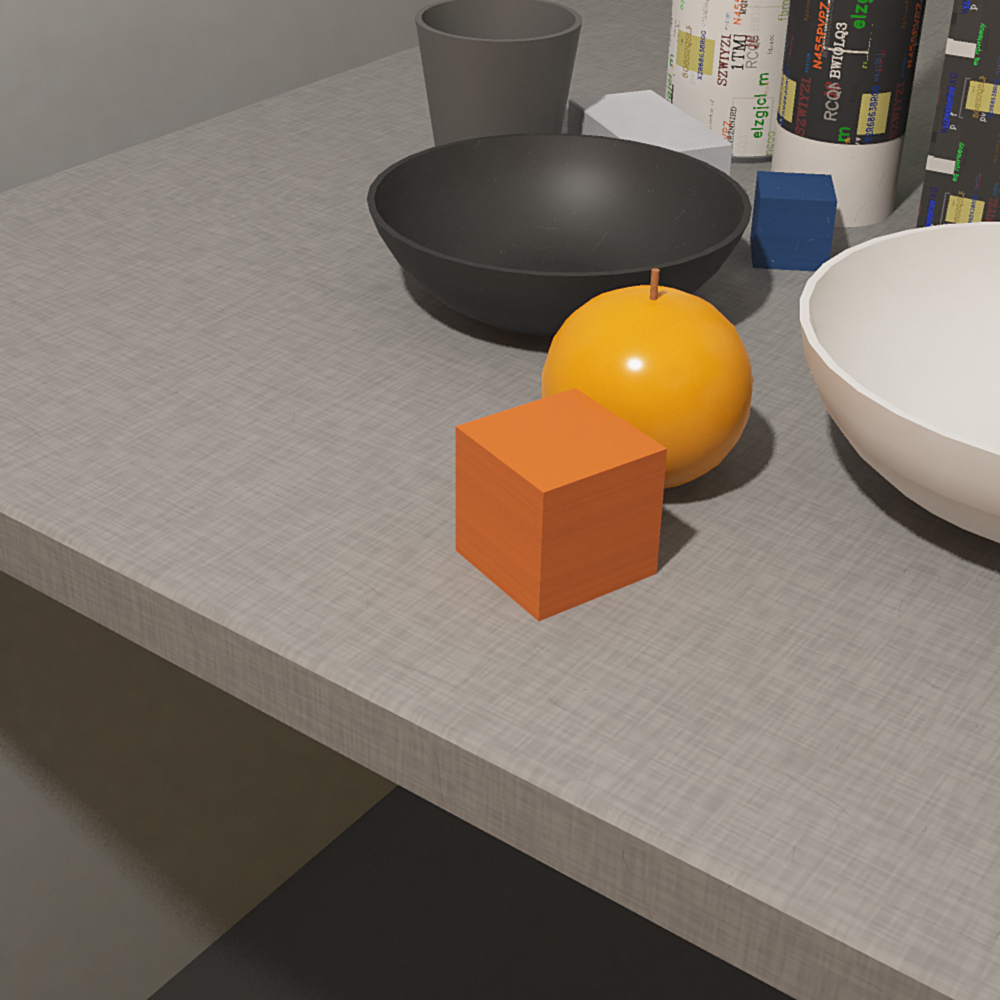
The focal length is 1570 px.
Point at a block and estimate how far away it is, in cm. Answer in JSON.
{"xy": [558, 501], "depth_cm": 45.2}
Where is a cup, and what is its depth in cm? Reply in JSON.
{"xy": [496, 69], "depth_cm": 71.0}
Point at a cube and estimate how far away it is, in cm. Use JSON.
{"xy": [792, 220], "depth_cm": 68.1}
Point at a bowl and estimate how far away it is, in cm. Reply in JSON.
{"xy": [553, 223], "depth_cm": 70.1}
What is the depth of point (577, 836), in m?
0.412
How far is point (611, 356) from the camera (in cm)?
49.8
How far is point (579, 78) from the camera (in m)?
0.924
